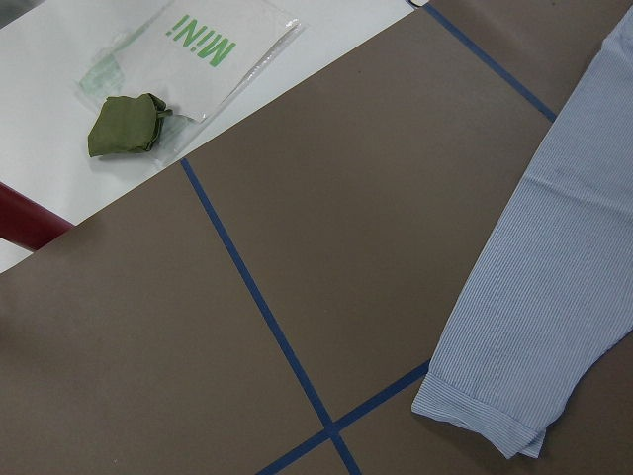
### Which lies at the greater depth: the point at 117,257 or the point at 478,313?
The point at 117,257.

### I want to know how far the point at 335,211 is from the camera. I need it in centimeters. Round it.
55 centimetres.

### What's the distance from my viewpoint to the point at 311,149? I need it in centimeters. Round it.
59 centimetres.

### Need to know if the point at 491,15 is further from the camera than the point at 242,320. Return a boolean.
True

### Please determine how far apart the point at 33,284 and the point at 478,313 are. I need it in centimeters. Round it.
55 centimetres.

